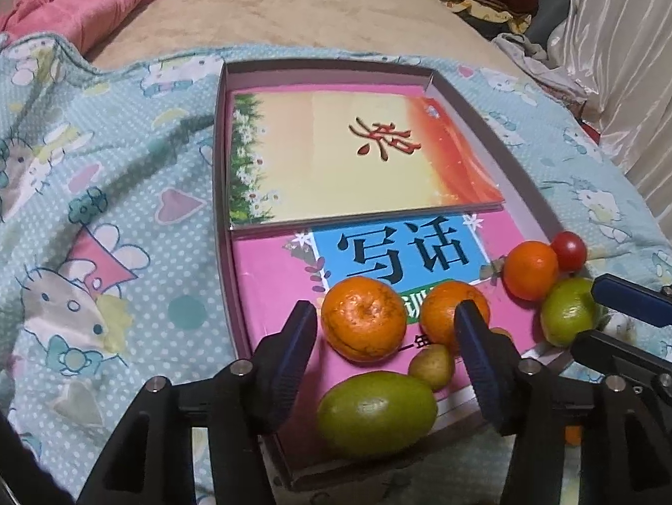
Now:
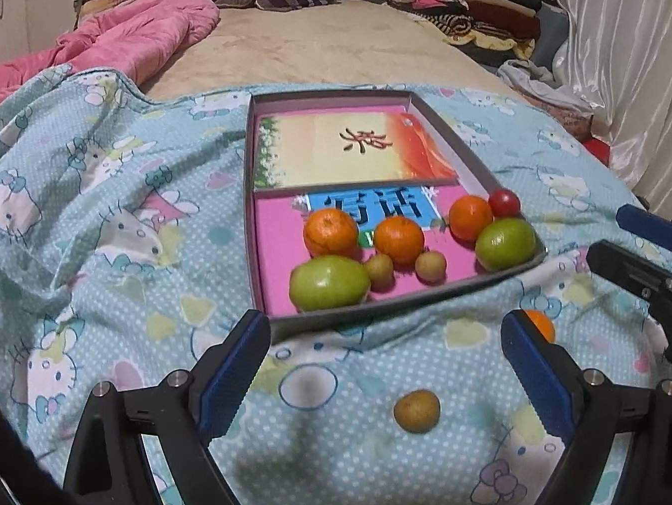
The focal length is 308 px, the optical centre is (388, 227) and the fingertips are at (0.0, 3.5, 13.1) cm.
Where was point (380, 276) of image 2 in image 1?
[442, 381]
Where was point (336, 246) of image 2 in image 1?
[381, 351]
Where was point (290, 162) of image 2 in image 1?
[282, 175]
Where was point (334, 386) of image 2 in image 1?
out of view
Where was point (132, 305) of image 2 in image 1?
[83, 447]
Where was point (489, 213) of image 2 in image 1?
[556, 268]
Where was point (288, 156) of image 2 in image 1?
[278, 162]
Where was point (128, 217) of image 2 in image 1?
[53, 281]
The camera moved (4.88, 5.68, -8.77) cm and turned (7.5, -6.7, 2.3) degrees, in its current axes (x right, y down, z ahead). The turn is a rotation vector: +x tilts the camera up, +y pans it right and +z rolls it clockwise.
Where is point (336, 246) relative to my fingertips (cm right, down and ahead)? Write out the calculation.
In image 1: (381, 351)
Lens distortion: small
Without the rotation = (381, 351) rotated by (-7.5, 6.7, -2.3) degrees = (424, 401)
Shift in y = 401 - 246 = 155 px
Pixels from centre = 401 - 227 = 174 px
Depth = (focal length · move down - pixels from centre · move ahead) / shift = (308 · 5.68 - 174 · (-8.77)) / 155 = (1749.44 - (-1525.98)) / 155 = 3275.42 / 155 = 21.1 cm
Right of the camera = (x - centre x) · depth / focal length = (336 - 388) · 21.1 / 308 = -3.6 cm
Down from the camera = (y - centre y) · depth / focal length = (246 - 227) · 21.1 / 308 = 1.3 cm
Offset = (right, down, depth) - fingertips = (-3.6, 1.3, 21.1) - (0.0, 3.5, 13.1) = (-3.6, -2.2, 8.0) cm
Between the fingers? no
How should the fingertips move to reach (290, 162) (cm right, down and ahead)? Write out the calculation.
In image 1: (282, 175)
Lens distortion: small
Without the rotation = (282, 175) rotated by (-7.5, 6.7, -2.3) degrees = (321, 220)
Shift in y = 220 - 162 = 58 px
Pixels from centre = 220 - 227 = -7 px
Depth = (focal length · move down - pixels from centre · move ahead) / shift = (308 · 5.68 - (-7) · (-8.77)) / 58 = (1749.44 - 61.39) / 58 = 1688.05 / 58 = 29.1 cm
Right of the camera ≈ -9.7 cm
Down from the camera ≈ -6.4 cm
Offset = (right, down, depth) - fingertips = (-9.7, -6.4, 29.1) - (0.0, 3.5, 13.1) = (-9.7, -9.9, 16.0) cm
Between the fingers? no
